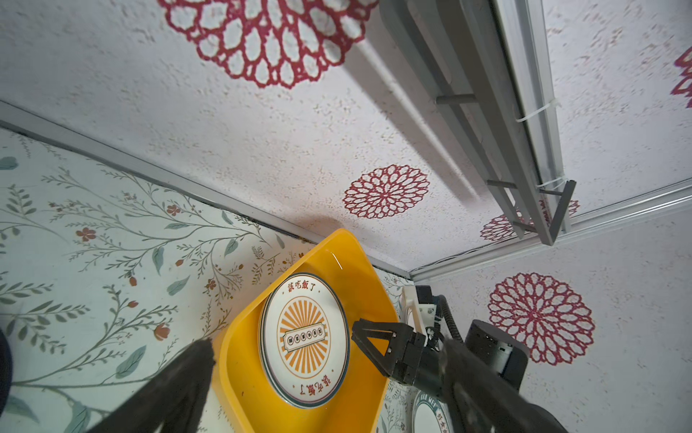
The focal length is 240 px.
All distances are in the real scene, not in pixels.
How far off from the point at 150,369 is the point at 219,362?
8.4 cm

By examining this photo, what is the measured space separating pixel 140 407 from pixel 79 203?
12.20 inches

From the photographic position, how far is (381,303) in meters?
0.520

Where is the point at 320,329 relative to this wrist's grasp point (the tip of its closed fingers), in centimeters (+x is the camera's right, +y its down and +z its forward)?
(-0.8, 13.4, 32.0)

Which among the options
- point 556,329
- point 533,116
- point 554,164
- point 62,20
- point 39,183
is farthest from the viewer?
point 556,329

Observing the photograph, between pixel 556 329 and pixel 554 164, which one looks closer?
pixel 554 164

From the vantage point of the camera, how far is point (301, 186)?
444mm

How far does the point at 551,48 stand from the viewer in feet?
0.889

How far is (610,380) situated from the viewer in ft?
1.715

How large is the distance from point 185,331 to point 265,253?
15.9 cm

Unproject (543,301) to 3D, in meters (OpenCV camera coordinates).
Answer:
(0.574, 0.214, 0.632)

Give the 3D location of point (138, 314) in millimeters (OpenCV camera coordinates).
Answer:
(-207, 103, 268)

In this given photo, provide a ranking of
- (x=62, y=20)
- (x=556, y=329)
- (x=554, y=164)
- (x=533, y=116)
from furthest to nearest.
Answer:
(x=556, y=329)
(x=554, y=164)
(x=533, y=116)
(x=62, y=20)

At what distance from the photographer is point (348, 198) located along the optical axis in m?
0.492

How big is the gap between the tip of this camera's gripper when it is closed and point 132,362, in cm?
26.8

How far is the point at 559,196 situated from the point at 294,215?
49.1 centimetres

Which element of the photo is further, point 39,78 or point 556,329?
point 556,329

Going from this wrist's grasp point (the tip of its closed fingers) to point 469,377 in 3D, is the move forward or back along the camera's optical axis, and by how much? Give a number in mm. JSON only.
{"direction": "back", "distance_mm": 19}

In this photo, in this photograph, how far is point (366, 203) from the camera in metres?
0.510

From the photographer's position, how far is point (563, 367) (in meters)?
0.574

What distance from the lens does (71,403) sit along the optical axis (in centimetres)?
21.1

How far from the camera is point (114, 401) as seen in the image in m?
0.230

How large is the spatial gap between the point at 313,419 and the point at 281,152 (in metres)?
0.382

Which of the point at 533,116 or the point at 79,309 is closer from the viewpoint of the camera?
the point at 79,309

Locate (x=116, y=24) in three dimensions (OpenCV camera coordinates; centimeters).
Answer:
(-19.4, -16.6, 22.5)

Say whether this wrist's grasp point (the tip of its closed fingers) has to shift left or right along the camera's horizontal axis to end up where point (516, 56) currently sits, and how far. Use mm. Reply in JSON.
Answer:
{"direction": "right", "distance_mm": 192}

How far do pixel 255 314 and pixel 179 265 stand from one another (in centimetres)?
12.3
